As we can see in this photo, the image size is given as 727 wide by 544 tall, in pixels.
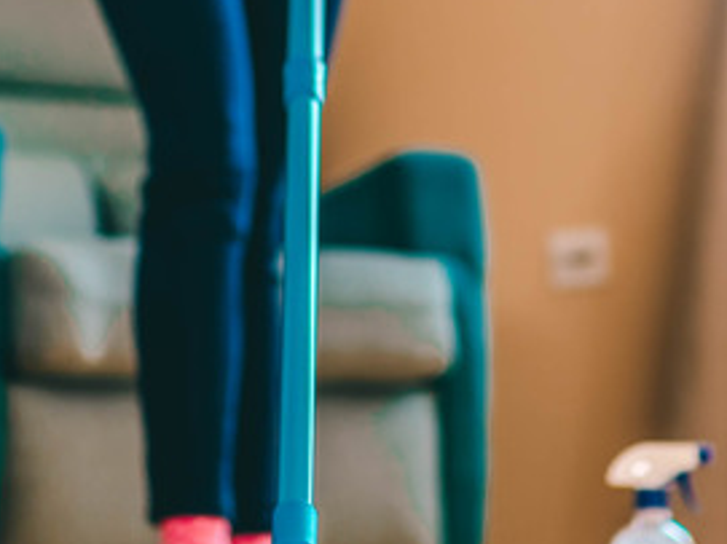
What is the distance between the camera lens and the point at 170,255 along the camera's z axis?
144cm

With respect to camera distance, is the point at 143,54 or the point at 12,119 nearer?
the point at 143,54

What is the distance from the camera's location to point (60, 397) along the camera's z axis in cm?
228

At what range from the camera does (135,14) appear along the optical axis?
4.84ft

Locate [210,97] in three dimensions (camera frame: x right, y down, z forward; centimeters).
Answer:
(-12, -13, 143)

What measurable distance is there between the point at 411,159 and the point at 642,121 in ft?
1.88

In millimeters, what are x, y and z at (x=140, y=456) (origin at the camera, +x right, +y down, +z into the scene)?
(-274, 227, 2328)

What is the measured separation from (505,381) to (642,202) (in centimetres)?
36

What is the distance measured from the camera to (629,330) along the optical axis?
3017 mm

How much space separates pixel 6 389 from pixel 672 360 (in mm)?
1103

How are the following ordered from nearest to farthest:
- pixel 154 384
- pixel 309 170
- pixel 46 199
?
pixel 309 170 → pixel 154 384 → pixel 46 199

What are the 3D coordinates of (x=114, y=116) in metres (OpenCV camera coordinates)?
(-0.42, -0.26, 3.19)

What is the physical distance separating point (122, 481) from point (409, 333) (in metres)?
0.41

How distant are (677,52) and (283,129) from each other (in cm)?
163

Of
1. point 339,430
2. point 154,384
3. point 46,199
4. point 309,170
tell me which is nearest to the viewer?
point 309,170

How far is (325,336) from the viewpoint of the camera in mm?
2377

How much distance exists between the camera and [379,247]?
266 centimetres

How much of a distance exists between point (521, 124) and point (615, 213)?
22 centimetres

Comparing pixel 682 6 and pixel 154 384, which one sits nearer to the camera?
pixel 154 384

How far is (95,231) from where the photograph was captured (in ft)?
10.1

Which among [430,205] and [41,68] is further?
[41,68]

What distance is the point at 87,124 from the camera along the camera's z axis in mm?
3161

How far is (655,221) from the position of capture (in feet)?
9.94
